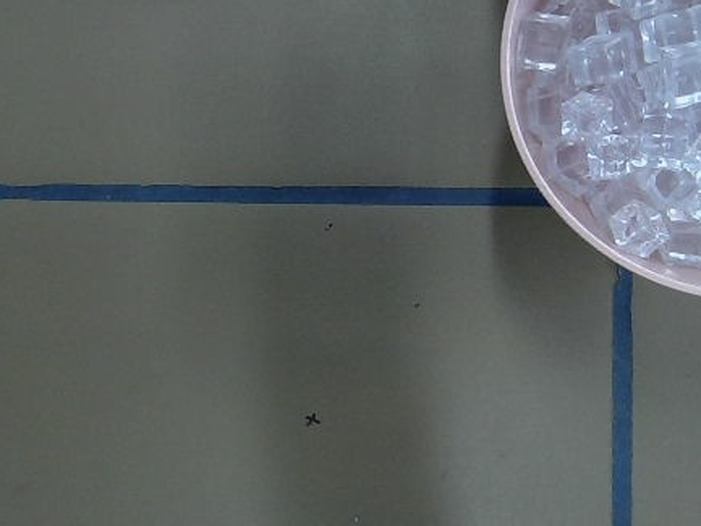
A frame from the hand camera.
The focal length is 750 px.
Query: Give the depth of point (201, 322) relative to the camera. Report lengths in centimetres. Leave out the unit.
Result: 43.1
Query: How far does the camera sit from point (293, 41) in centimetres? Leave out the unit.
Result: 42.2
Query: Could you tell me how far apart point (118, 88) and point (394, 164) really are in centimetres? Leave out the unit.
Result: 16.8
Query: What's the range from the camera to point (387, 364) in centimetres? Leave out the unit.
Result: 41.7
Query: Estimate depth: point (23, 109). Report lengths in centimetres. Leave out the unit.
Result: 44.5
